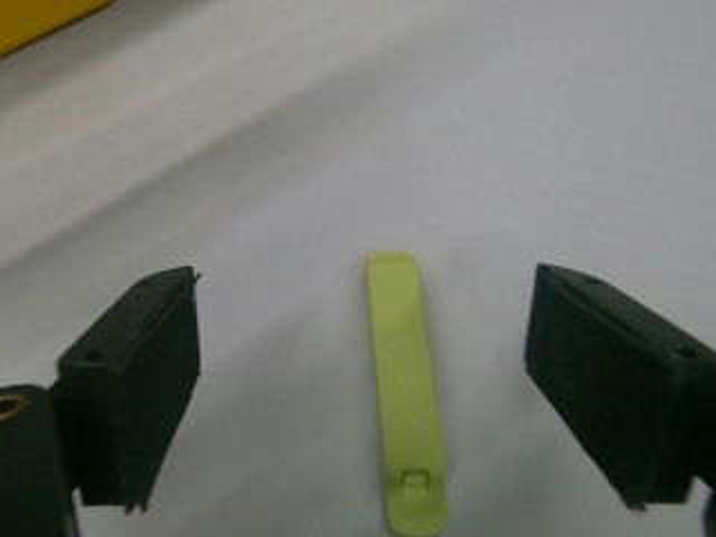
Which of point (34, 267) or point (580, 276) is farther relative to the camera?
point (34, 267)

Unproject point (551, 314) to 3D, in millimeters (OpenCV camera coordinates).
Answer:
(35, 8, 91)

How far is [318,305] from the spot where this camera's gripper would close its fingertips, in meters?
0.020

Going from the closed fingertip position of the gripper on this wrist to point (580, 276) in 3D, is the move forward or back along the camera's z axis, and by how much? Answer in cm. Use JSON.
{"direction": "back", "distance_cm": 2.3}

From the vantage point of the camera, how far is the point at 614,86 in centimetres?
16.4

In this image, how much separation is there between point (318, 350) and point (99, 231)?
75 millimetres

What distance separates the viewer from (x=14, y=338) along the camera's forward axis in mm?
125

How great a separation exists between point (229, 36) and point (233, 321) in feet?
0.354

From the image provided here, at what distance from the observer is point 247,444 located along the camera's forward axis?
4.56 inches

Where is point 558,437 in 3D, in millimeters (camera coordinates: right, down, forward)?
(47, 40, 119)

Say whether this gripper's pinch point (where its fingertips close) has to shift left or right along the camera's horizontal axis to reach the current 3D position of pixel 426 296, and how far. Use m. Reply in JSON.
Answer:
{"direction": "right", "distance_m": 0.019}

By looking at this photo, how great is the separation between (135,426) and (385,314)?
6.8cm

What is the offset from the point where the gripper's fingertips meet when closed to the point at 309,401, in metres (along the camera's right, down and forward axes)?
(-0.011, 0.026, 0.006)

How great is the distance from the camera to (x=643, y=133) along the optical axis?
0.511 ft

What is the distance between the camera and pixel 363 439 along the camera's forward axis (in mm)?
117

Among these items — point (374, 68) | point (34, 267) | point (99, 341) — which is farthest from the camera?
point (374, 68)

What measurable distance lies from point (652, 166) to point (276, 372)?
0.124 m

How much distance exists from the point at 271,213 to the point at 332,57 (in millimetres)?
65

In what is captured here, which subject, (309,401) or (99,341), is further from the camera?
(309,401)

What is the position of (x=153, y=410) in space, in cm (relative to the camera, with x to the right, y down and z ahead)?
(-3.1, 2.2, 7.1)

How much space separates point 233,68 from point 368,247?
0.274 feet

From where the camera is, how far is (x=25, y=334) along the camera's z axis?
0.412 feet

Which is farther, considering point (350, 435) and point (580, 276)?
point (350, 435)

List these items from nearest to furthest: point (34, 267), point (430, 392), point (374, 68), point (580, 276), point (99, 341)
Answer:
point (99, 341) < point (580, 276) < point (430, 392) < point (34, 267) < point (374, 68)

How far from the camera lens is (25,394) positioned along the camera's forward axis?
0.197ft

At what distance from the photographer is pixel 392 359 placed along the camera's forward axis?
115mm

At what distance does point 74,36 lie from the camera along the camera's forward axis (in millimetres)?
172
